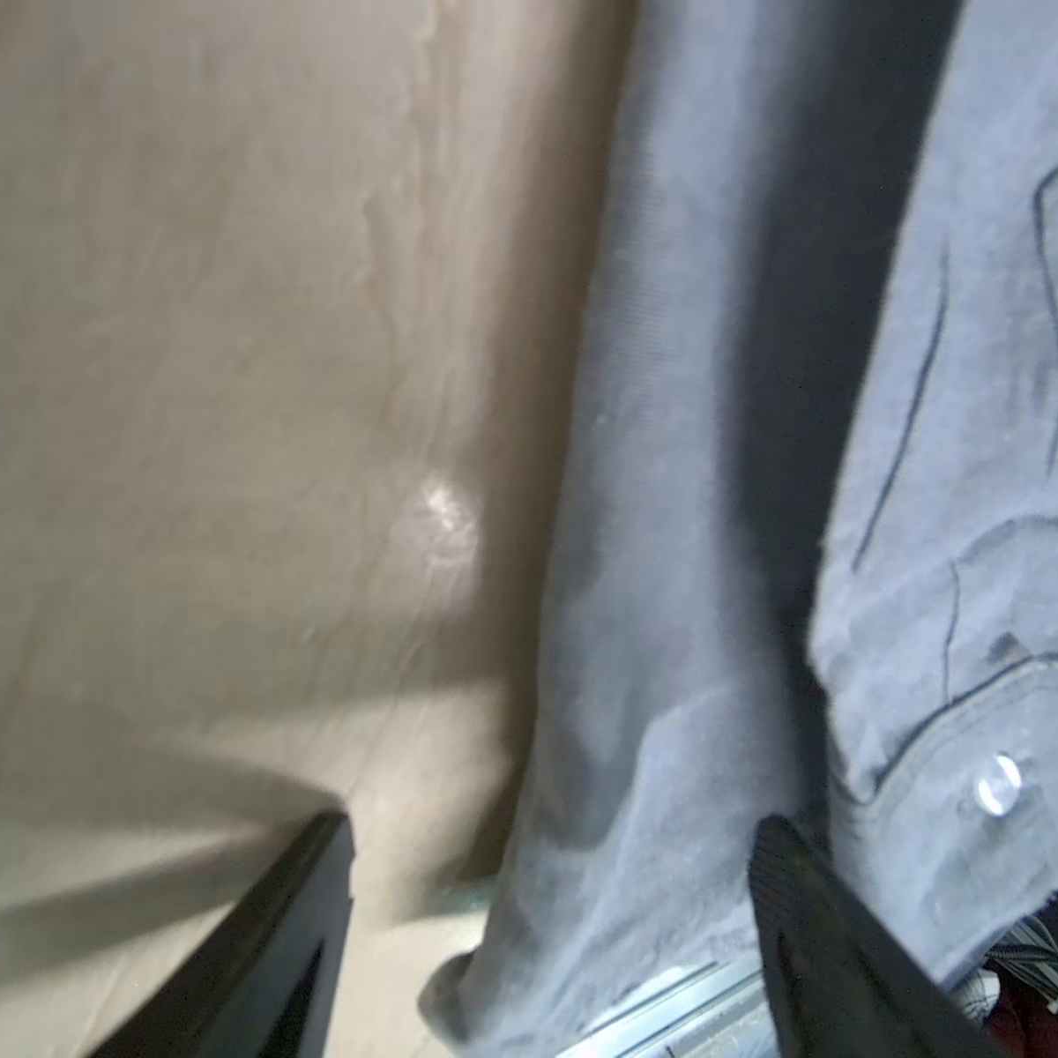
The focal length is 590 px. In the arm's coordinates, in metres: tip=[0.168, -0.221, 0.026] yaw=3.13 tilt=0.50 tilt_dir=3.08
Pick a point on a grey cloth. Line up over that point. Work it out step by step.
Grey cloth: at (909, 380)
Where the gripper would land: (535, 837)
Error right in the picture ~ 0.049 m
Error up in the picture ~ 0.068 m
Picture right, in the arm's axes = (cos(yaw), sin(yaw)) = (cos(3.13), sin(3.13)) = (-1.000, 0.012)
Picture up, in the arm's axes = (-sin(yaw), cos(yaw)) = (-0.012, -1.000)
Move = error right * picture right + error up * picture up = 0.049 * (-1.000, 0.012) + 0.068 * (-0.012, -1.000) = (-0.050, -0.067) m
New position = tip + move = (0.168, -0.221) + (-0.050, -0.067) = (0.118, -0.288) m
Length of the move = sqrt((-0.050)**2 + (-0.067)**2) = 0.084 m
Lined up before the move (within 0.02 m)? 0.084 >= 0.02, so no
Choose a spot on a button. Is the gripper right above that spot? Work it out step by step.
Button: at (1002, 780)
Where the gripper would land: (535, 837)
Error right in the picture ~ 0.105 m
Error up in the picture ~ -0.023 m, after correcting for the viewing angle (in raw pixels, the point is above the landing spot)
Picture right, in the arm's axes = (cos(yaw), sin(yaw)) = (cos(3.13), sin(3.13)) = (-1.000, 0.012)
Picture up, in the arm's axes = (-sin(yaw), cos(yaw)) = (-0.012, -1.000)
Move = error right * picture right + error up * picture up = 0.105 * (-1.000, 0.012) + (-0.023) * (-0.012, -1.000) = (-0.105, 0.024) m
New position = tip + move = (0.168, -0.221) + (-0.105, 0.024) = (0.063, -0.197) m
Length of the move = sqrt((-0.105)**2 + 0.024**2) = 0.108 m
Lined up (within 0.02 m)? 0.108 >= 0.02, so no
